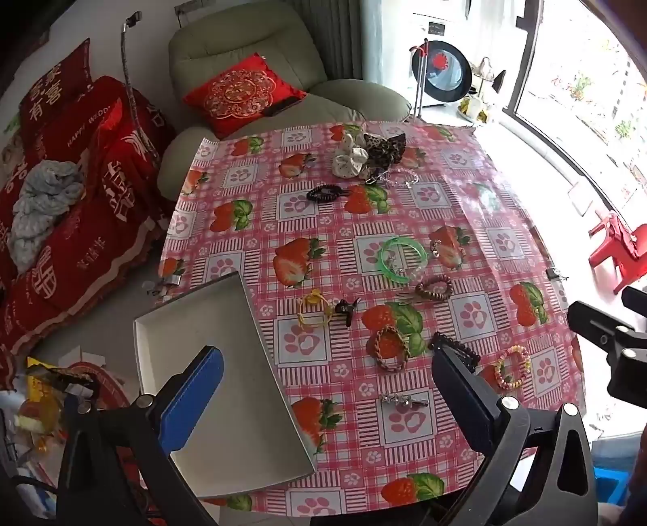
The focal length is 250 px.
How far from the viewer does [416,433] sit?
263 mm

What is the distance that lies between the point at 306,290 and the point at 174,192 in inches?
25.44

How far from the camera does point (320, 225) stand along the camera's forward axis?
0.42 meters

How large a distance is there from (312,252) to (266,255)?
0.08 meters

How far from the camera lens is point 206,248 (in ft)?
1.41

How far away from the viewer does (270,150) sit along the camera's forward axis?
0.56 metres

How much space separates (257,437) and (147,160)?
102.7 centimetres

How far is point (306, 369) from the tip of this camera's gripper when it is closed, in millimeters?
210

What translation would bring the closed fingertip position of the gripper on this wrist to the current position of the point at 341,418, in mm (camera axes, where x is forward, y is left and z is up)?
(153, -22, -149)

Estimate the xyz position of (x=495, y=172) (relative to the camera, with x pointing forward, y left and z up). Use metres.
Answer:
(0.477, -0.427, 0.259)

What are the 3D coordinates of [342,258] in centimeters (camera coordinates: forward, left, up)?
(39.2, -2.8, 2.8)

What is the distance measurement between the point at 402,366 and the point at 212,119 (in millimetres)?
1111

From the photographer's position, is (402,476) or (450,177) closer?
(402,476)

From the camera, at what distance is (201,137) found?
2.590ft

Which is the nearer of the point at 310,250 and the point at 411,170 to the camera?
the point at 310,250

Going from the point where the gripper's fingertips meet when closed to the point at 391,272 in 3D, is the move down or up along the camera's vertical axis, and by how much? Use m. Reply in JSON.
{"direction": "up", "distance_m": 0.041}

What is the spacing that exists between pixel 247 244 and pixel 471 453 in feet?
1.61

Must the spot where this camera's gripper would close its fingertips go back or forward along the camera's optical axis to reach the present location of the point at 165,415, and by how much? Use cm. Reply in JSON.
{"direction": "back", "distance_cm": 7.0}

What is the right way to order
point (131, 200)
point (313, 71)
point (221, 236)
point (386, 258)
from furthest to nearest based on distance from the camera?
point (313, 71) > point (131, 200) > point (221, 236) > point (386, 258)

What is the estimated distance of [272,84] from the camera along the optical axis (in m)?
0.85

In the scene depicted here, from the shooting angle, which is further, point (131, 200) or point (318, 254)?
point (131, 200)

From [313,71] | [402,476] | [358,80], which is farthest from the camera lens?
[313,71]

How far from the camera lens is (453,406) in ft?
0.27

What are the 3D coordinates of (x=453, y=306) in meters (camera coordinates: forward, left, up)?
(0.339, -0.194, -0.046)

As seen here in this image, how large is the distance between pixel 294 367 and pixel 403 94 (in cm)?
156.4

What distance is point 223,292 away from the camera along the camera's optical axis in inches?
14.44

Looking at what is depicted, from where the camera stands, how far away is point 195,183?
51.9 cm
